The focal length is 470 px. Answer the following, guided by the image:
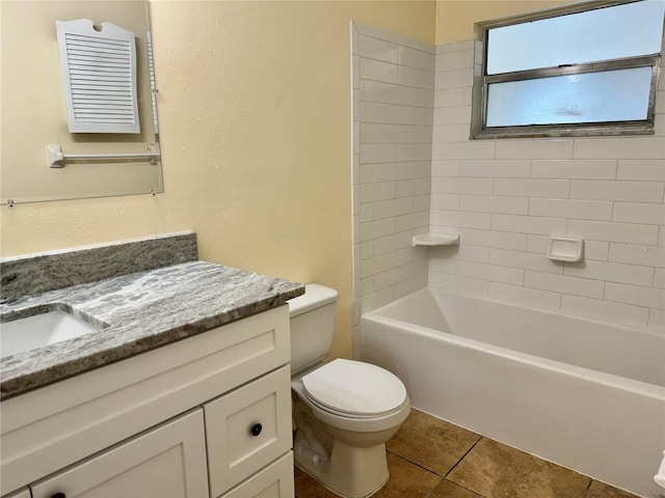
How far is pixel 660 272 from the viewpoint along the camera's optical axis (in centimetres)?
225

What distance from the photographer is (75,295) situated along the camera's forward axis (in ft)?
4.21

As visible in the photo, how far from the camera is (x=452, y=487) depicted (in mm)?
1890

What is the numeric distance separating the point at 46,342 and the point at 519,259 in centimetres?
232

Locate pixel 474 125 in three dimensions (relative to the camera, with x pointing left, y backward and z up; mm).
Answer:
(-829, -2721, 726)

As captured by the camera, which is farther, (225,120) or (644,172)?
(644,172)

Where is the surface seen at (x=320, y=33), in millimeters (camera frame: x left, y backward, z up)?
(53, -2074, 961)

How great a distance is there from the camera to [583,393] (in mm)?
1880

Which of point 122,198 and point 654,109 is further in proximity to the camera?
point 654,109

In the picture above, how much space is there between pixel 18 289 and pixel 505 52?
260cm

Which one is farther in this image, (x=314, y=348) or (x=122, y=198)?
(x=314, y=348)

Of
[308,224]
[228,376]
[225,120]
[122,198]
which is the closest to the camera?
[228,376]

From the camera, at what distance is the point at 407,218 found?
9.09 ft

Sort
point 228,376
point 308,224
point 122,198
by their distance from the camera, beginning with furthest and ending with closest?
point 308,224
point 122,198
point 228,376

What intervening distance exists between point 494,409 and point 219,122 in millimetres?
1734

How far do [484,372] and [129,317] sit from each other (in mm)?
1634

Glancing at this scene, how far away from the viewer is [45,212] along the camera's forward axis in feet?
4.39

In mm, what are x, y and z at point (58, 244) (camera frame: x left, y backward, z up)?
(808, -1373, 14)

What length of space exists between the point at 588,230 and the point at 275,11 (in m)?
1.85

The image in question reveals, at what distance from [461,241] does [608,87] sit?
3.61 ft

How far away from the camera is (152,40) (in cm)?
151

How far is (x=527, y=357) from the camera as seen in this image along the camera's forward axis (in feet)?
6.70

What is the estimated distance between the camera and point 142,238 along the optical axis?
5.08 ft
